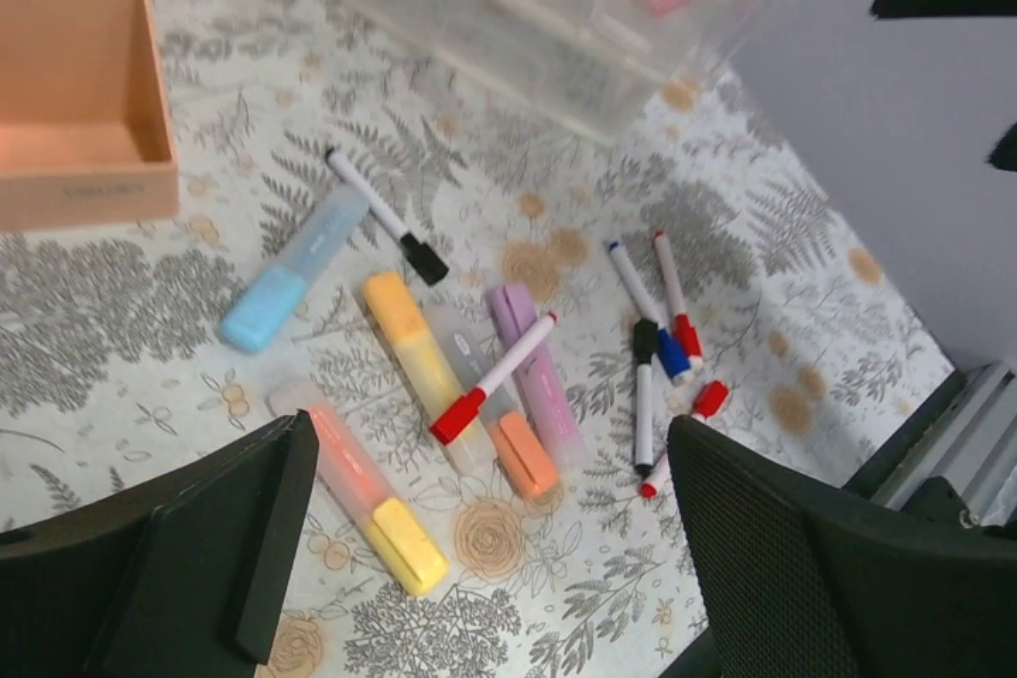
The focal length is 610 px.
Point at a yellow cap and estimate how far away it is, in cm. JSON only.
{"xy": [383, 290], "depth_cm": 32.8}
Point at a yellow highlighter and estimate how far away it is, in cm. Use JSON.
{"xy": [380, 512], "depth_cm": 27.9}
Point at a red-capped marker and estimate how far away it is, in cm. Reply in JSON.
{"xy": [458, 415], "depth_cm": 30.4}
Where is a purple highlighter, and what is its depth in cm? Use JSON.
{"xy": [545, 403], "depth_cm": 34.4}
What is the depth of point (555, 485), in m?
0.340
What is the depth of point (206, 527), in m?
0.093
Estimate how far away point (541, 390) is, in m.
0.347
